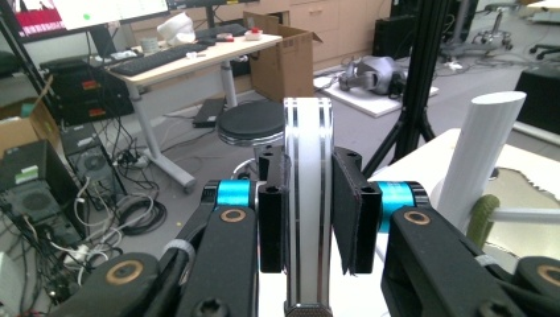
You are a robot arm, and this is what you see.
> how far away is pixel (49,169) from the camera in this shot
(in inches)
46.1 inches
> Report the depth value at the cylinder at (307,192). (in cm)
9.1 centimeters
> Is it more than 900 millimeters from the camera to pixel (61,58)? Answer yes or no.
yes
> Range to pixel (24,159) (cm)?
120.4 centimeters
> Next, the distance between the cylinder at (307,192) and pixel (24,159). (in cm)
155.9 centimeters
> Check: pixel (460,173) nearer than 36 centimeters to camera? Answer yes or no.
yes
